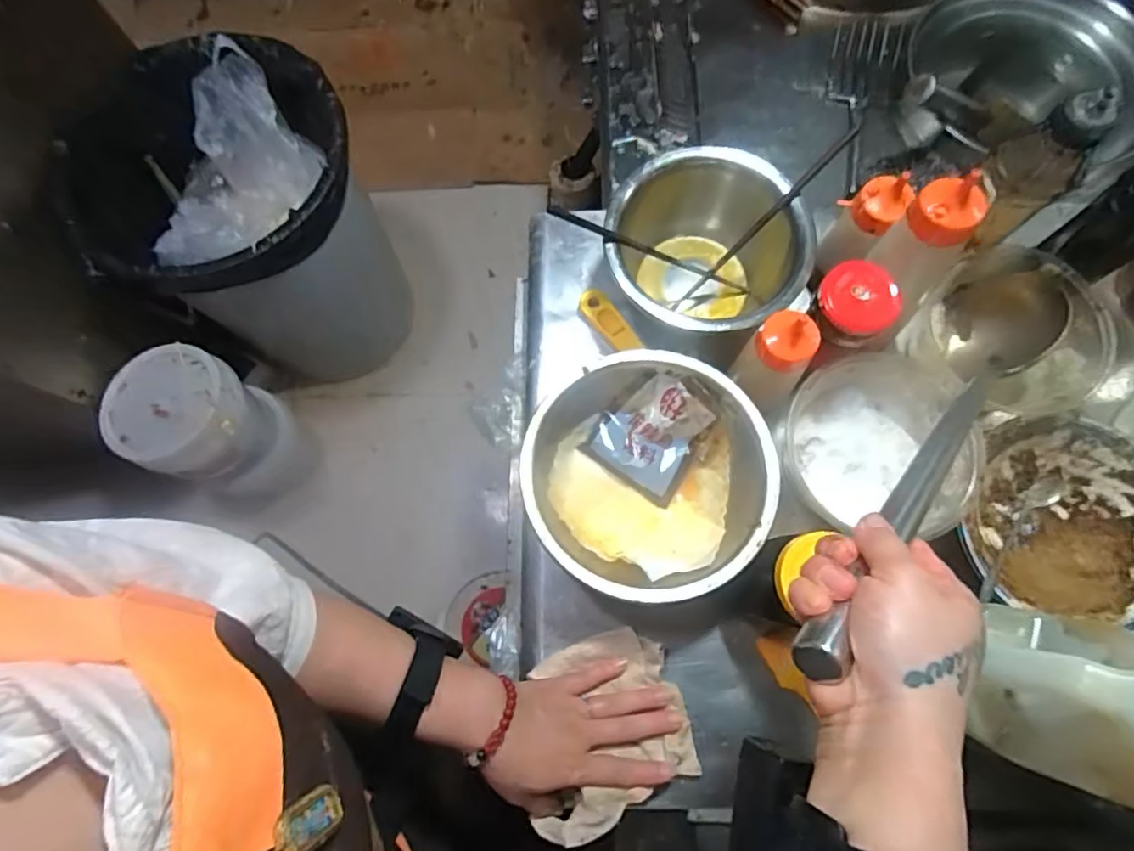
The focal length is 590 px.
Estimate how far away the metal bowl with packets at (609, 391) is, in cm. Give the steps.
Opposite edges: (518, 476), (780, 476)
True size: about 24.3 cm
Size in pixels = 780 - 518 = 262 px
Distance from the camera = focal length * true size / size in pixels = 590 * 24.3 / 262 = 54.7 cm
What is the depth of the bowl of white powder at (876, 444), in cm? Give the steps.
Opposite edges: (779, 444), (981, 444)
True size: about 18.8 cm
Size in pixels = 981 - 779 = 202 px
Distance from the camera = focal length * true size / size in pixels = 590 * 18.8 / 202 = 54.9 cm
